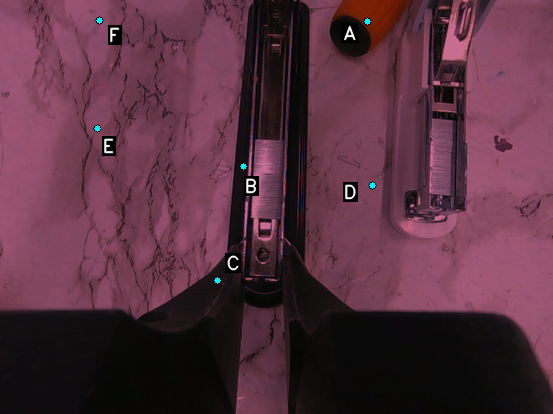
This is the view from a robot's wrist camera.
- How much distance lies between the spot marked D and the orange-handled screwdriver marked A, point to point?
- Approximately 7.4 cm.
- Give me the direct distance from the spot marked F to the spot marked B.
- Somewhere around 12.4 cm.
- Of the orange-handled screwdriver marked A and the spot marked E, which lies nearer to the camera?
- Looks like the orange-handled screwdriver marked A.
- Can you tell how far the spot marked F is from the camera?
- Maybe 18.2 cm.
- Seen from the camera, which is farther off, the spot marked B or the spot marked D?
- The spot marked D is the farther one.
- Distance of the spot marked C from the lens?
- 10.2 cm, roughly.
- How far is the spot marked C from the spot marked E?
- I get 12.3 cm.
